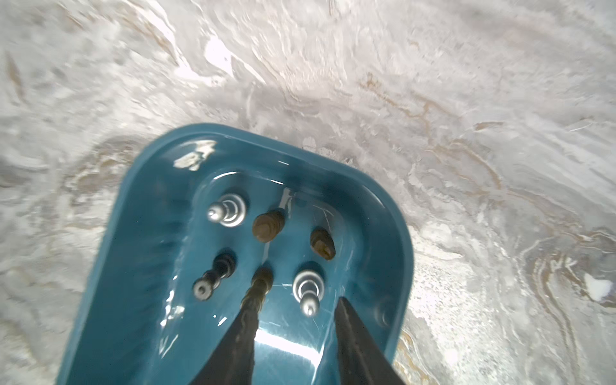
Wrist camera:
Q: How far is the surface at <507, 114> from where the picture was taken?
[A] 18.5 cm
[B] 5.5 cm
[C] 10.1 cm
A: A
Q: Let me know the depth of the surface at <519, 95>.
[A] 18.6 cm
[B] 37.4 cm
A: A
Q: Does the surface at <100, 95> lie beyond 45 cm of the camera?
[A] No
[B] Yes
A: A
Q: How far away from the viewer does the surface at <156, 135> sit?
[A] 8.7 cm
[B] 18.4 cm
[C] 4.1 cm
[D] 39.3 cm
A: B
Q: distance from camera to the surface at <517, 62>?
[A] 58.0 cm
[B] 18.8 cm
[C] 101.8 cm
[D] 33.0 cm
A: B
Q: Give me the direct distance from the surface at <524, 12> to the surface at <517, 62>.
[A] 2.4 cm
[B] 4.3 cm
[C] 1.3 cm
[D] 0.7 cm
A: B
